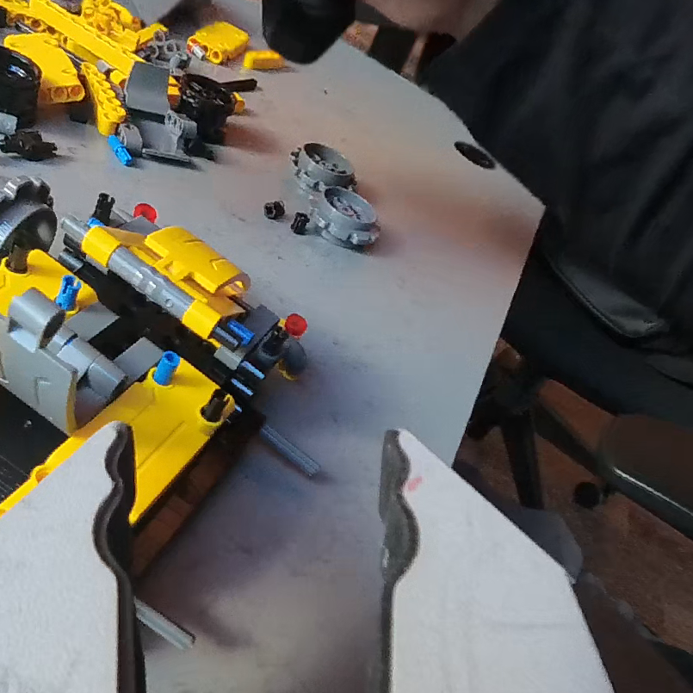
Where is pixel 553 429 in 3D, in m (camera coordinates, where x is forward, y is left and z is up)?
(1.369, -0.386, -0.180)

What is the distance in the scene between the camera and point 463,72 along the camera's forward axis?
1.071 ft

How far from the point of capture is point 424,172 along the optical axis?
495 millimetres

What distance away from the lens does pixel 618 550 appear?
1459 mm

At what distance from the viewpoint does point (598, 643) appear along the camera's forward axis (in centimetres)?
8.1

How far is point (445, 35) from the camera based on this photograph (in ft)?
1.11

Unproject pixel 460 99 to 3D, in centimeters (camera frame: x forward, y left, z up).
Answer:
(33.6, -4.6, 9.7)

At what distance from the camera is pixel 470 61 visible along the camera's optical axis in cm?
32.2

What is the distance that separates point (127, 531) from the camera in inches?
3.95

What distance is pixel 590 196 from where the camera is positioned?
0.34 meters

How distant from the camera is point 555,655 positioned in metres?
0.08
